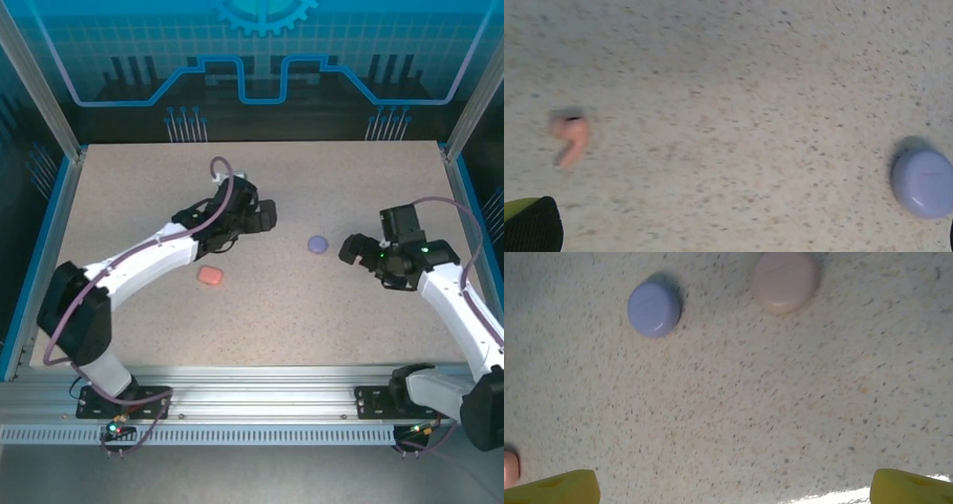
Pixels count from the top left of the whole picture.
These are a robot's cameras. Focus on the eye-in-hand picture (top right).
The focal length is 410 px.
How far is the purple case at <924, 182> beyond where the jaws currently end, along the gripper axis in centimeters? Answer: Something like 15.2 centimetres.
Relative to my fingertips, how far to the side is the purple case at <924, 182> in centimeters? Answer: 11.7 centimetres to the right to line up with the purple case at <924, 182>.
